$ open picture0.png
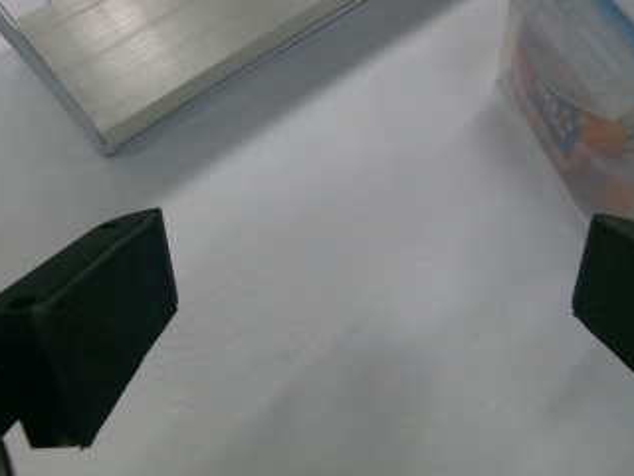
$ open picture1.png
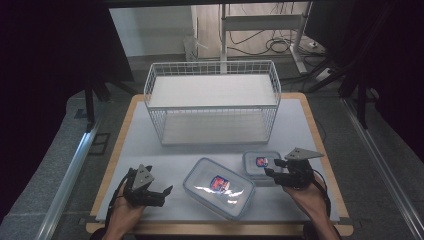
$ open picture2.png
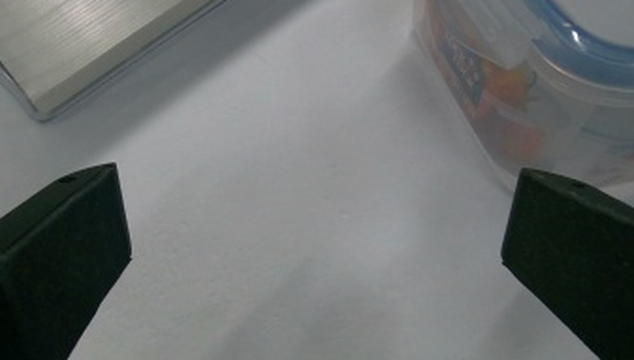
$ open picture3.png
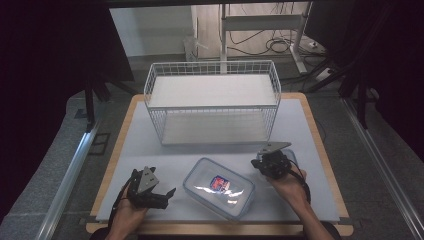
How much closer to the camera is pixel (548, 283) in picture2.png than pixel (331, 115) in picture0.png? 11.8 cm
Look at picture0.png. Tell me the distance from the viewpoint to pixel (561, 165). 14.9 cm
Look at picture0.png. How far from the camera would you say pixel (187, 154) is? 20.6 cm
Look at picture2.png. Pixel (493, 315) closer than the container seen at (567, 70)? No
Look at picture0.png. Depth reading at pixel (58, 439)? 6.6 cm
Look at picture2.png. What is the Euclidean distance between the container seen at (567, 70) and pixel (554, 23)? 1.1 cm
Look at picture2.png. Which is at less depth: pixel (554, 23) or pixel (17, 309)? Pixel (17, 309)
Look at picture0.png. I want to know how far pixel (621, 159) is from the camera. 11.6 cm
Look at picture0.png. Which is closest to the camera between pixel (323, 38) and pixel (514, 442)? Pixel (514, 442)
